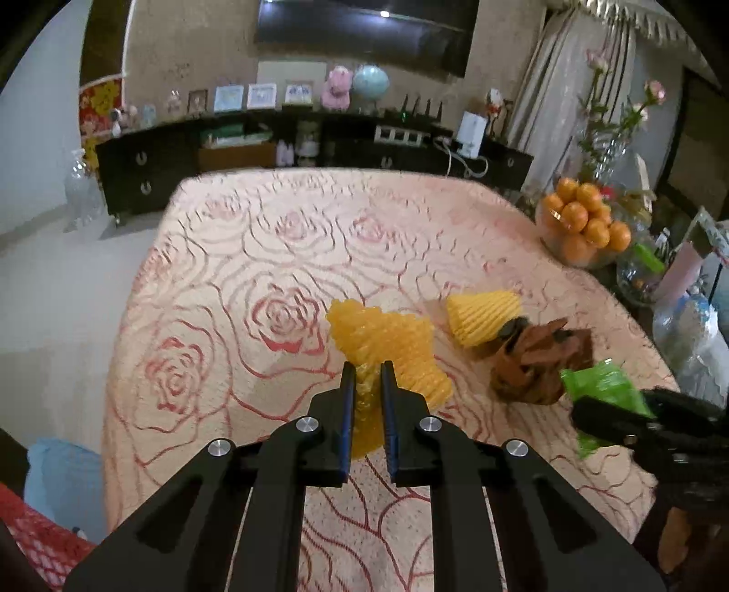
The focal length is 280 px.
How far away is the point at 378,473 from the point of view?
140 mm

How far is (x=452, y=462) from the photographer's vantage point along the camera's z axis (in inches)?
2.43

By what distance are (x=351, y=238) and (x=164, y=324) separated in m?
0.22

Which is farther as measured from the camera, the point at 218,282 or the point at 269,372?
the point at 218,282

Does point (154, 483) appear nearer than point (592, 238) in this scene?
Yes

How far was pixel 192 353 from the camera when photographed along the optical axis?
173mm

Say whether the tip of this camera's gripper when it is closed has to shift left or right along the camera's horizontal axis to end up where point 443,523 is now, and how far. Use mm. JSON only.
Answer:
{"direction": "right", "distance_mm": 17}

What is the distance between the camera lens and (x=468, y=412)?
17.8 centimetres

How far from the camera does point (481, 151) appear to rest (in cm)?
139.0

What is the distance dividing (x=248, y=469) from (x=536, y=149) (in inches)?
85.44

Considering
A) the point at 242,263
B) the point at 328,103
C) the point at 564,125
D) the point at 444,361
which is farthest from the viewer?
the point at 564,125

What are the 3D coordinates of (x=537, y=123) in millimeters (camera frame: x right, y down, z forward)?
(1202, -1250, 1387)

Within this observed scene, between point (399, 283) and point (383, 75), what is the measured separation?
1.31m

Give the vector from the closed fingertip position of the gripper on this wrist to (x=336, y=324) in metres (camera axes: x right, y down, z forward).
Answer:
(-0.013, -0.025, 0.001)

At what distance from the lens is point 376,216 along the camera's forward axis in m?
0.37

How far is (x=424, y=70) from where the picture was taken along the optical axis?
1271mm

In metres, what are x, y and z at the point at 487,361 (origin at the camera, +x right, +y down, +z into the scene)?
(0.102, 0.048, 0.214)

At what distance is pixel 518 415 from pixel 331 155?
4.051ft

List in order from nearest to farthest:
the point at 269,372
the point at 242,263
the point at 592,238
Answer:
1. the point at 269,372
2. the point at 242,263
3. the point at 592,238

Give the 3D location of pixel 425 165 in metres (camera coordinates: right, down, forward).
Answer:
(0.301, -0.681, 1.250)

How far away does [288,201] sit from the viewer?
1.201ft

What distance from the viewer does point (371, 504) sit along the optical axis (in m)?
0.13

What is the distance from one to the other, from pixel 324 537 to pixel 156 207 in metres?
1.45

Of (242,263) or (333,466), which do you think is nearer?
(333,466)

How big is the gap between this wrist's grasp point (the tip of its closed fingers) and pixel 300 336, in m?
0.09

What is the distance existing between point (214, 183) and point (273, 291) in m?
0.30

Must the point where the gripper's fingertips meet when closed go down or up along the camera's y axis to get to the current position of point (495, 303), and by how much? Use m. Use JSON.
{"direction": "up", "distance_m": 0.035}
